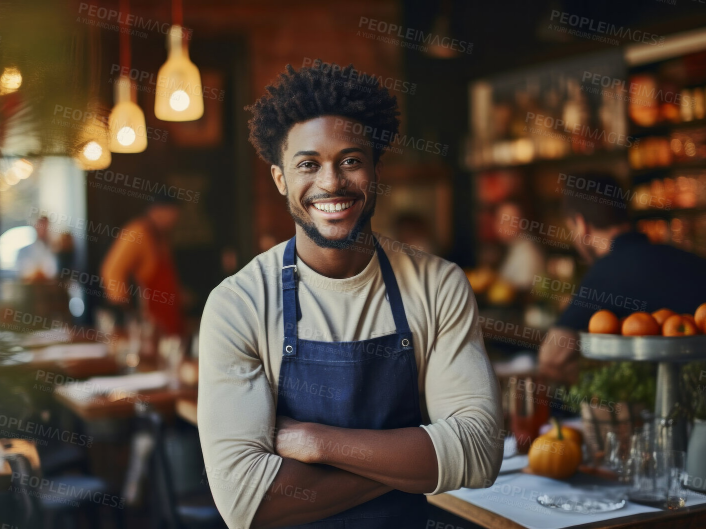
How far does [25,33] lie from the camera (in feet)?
7.86

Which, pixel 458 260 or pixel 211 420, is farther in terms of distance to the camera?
pixel 458 260

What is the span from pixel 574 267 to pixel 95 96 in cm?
435

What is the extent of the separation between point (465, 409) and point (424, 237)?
16.5 ft

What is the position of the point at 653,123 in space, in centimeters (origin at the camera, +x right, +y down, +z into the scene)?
(193, -91, 522)

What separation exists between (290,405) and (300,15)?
5.58 metres

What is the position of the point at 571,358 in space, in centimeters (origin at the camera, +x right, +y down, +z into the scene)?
(85, 37, 314)

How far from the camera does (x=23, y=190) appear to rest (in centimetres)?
285

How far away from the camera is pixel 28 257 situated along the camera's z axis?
5.91 meters

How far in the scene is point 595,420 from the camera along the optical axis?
7.76ft

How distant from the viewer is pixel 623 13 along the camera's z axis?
540 centimetres

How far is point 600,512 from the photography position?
1955 millimetres

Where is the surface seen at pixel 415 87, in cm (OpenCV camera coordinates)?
(53, -152, 695)

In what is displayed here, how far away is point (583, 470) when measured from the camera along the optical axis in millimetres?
2333

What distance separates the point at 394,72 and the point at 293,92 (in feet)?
17.6

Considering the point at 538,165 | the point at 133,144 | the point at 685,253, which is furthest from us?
the point at 538,165

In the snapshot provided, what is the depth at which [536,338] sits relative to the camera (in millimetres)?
5677

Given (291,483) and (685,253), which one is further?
(685,253)

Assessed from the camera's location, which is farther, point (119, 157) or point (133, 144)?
point (119, 157)

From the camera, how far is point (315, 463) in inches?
67.3

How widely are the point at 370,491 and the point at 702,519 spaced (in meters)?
0.85

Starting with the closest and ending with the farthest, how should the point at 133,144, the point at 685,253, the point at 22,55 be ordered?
1. the point at 22,55
2. the point at 685,253
3. the point at 133,144

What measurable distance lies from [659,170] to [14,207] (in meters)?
3.99
